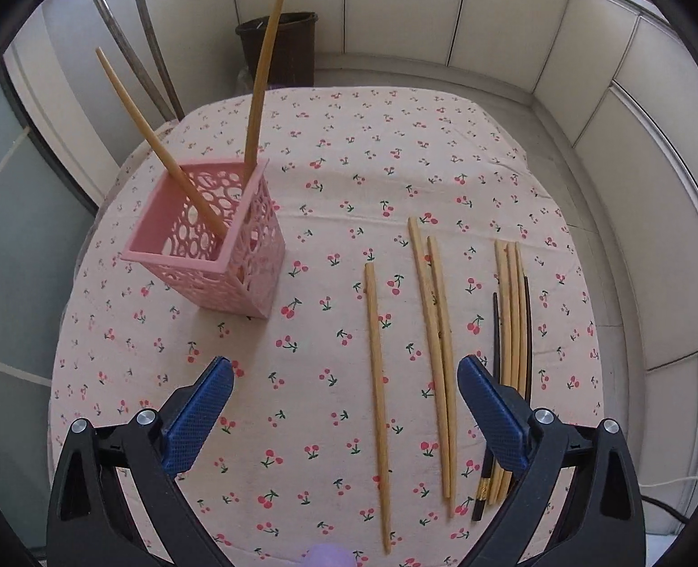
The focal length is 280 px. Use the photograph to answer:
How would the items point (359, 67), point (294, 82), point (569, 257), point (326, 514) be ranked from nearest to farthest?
point (326, 514)
point (569, 257)
point (294, 82)
point (359, 67)

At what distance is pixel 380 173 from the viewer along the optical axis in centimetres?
26.6

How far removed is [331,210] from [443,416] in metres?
0.203

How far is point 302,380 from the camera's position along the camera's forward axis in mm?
194

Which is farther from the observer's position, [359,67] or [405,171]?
[359,67]

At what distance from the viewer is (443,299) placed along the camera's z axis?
0.707 ft

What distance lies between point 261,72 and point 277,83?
79.7cm

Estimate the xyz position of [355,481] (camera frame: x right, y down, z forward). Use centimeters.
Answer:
(0.5, 14.4, 16.4)

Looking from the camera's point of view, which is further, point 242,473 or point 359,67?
point 359,67

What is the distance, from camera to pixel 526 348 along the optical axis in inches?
7.92

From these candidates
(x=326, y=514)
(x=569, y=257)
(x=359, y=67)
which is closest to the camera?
(x=326, y=514)

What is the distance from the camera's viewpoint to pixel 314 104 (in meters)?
0.324

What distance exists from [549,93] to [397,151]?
3.358 feet

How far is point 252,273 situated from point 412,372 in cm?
13.5

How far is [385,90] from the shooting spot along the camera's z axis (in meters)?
0.345

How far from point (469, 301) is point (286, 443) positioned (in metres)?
0.187

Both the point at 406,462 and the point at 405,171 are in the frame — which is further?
the point at 405,171

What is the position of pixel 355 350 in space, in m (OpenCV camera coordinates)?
(0.005, 0.050, 0.205)

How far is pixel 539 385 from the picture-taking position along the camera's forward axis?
0.190 metres

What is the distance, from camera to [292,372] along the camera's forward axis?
0.645 ft

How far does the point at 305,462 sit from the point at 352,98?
427 millimetres

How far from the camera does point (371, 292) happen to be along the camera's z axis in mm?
219

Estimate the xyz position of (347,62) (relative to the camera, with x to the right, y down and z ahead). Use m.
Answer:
(-0.004, -0.870, 0.837)
